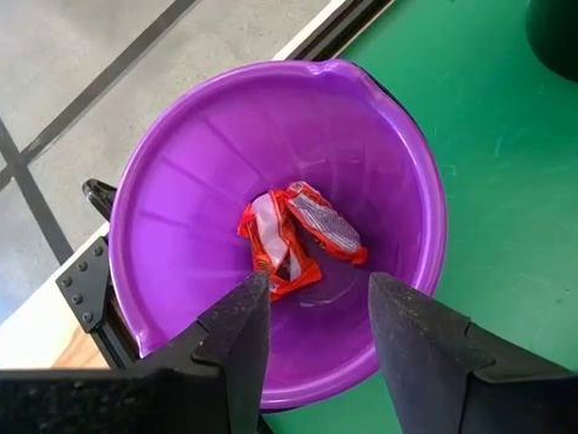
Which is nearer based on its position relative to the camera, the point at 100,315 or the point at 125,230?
the point at 125,230

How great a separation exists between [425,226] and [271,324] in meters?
0.14

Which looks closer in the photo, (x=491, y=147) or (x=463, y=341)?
(x=463, y=341)

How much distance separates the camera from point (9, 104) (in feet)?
5.36

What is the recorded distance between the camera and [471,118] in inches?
11.84

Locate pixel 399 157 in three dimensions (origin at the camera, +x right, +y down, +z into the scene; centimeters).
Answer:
(5.2, -2.8, 18.6)

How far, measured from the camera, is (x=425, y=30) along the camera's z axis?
0.32 metres

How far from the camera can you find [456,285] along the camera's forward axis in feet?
0.92

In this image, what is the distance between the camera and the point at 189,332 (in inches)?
2.75

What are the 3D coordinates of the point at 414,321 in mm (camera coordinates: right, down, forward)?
(25, 21, 77)

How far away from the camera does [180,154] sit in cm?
22.6

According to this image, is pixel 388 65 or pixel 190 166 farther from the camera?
pixel 388 65

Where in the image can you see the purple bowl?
(187, 205)

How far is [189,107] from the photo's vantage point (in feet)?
0.69

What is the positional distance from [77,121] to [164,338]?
158.2 centimetres

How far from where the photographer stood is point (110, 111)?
1.47 meters

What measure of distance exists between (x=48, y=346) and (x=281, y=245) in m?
0.25

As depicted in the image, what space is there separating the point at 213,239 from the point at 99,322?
0.14 meters
